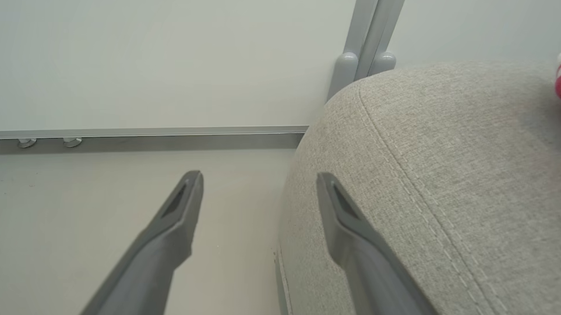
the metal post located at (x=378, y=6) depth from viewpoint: 46.1 cm
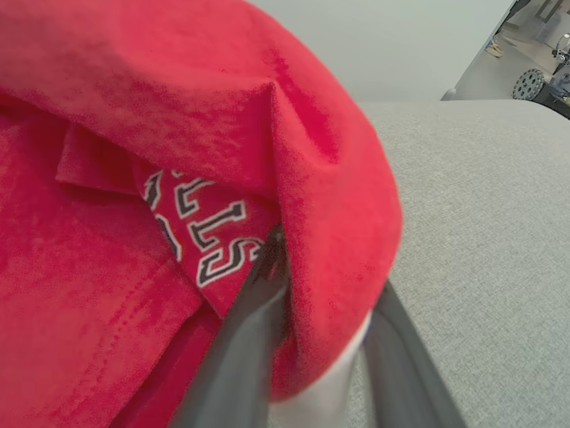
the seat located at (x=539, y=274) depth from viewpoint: 28.8 cm
